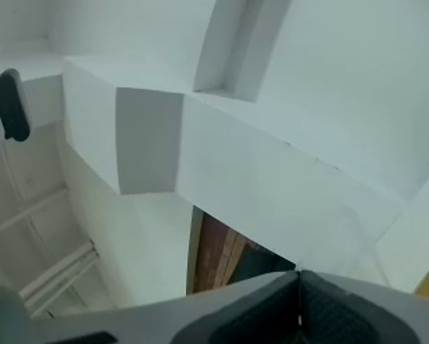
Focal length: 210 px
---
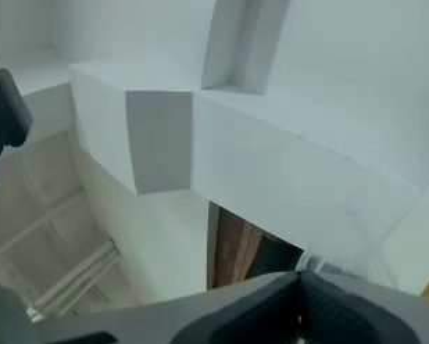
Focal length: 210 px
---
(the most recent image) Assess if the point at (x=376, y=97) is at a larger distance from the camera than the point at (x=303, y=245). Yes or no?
no
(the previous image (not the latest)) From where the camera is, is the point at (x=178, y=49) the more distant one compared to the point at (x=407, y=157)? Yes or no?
yes
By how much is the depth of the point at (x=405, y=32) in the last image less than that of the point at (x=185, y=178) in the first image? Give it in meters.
0.479 m
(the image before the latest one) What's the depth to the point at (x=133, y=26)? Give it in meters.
approx. 0.749 m
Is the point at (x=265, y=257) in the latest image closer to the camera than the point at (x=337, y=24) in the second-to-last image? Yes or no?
no
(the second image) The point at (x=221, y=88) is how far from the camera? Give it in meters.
approx. 0.700 m
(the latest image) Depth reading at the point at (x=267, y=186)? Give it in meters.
approx. 0.630 m
